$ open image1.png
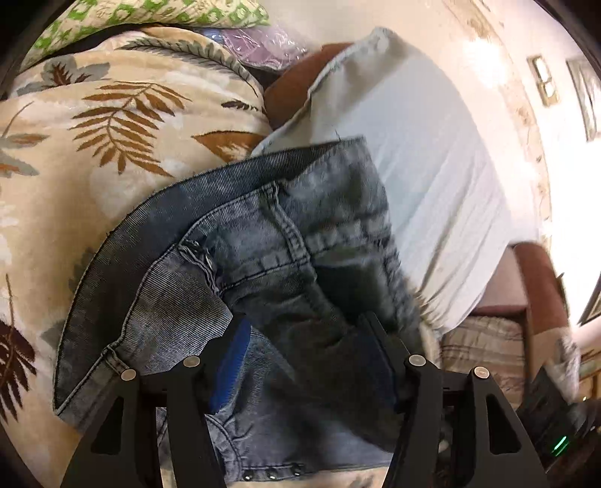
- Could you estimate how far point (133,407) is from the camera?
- approximately 47 mm
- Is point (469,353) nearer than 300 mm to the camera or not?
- no
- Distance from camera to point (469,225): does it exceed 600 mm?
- no
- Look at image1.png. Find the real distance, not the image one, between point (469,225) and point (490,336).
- approximately 453 mm
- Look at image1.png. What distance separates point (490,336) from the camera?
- approximately 539 mm
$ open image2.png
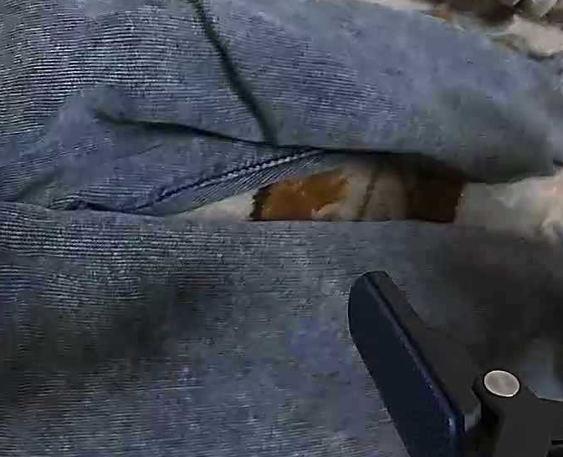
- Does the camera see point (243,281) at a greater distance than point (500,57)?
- no
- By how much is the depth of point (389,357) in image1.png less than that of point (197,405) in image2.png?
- 94 mm
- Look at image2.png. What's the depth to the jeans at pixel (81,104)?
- approximately 190 mm
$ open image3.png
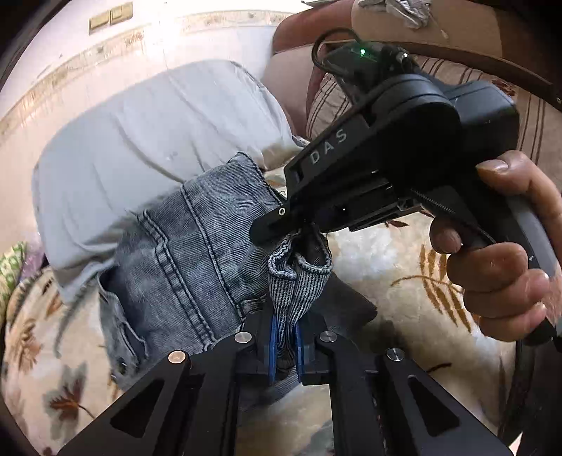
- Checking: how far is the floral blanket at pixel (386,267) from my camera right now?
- approximately 205 mm
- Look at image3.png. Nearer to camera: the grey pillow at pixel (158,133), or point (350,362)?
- point (350,362)
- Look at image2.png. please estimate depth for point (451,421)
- approximately 79 mm
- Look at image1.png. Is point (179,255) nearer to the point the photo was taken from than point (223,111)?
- yes
